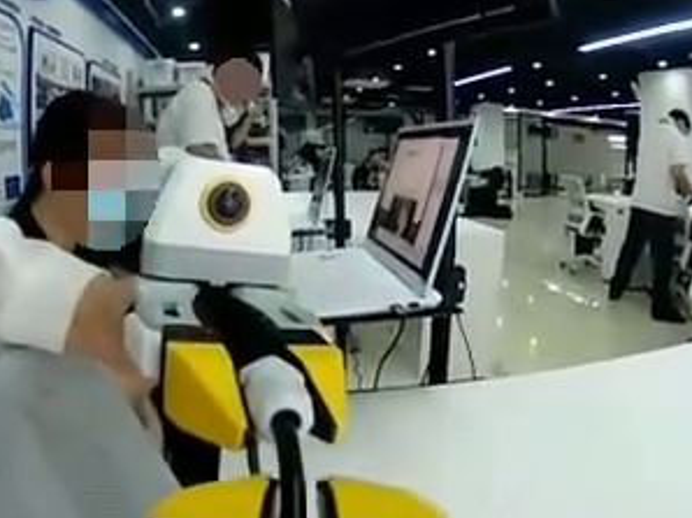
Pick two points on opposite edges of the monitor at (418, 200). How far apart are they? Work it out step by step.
Real size ≈ 22.5 cm
Edges: (399, 264), (441, 124)
Size in the image = √((441 − 399)² + (264 − 124)²) = 146 px
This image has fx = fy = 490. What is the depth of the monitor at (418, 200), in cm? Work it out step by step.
Depth = focal length × real size / size in the image = 490 × 22.5 / 146 = 75.5 cm
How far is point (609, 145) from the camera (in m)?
4.755
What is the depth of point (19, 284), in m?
0.294
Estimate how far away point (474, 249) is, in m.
2.084
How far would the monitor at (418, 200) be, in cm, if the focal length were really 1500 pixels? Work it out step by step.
Depth = focal length × real size / size in the image = 1500 × 22.5 / 146 = 231.2 cm
